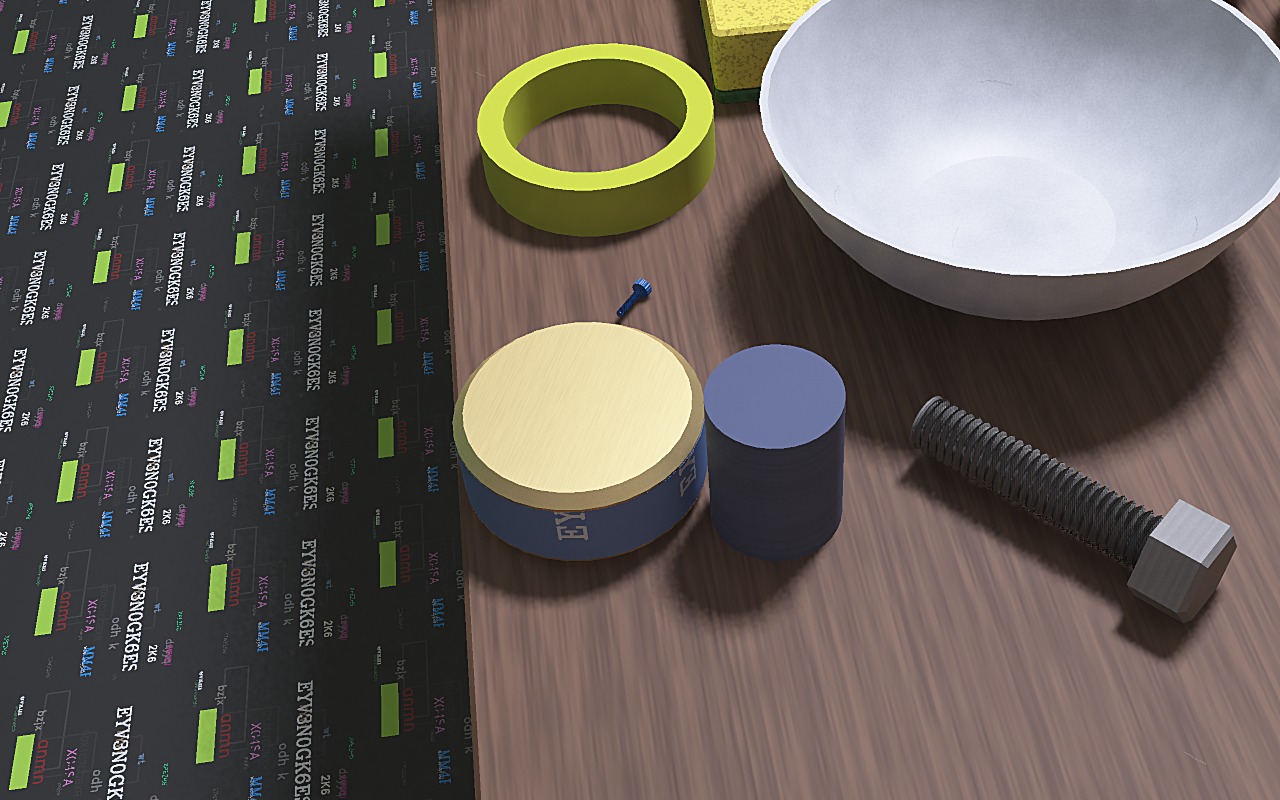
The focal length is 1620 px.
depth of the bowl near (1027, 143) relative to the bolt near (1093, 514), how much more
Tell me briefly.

Roughly 0.150 m.

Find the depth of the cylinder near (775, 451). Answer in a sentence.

I'd say 0.493 m.

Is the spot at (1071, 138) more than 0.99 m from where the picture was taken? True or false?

false

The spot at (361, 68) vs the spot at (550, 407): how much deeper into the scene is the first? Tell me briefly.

Around 1.428 m, I think.

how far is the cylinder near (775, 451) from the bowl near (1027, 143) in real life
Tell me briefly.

About 0.237 m.

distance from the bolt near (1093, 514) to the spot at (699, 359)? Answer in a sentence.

That's roughly 0.159 m.

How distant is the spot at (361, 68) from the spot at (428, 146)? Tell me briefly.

Looks like 0.187 m.

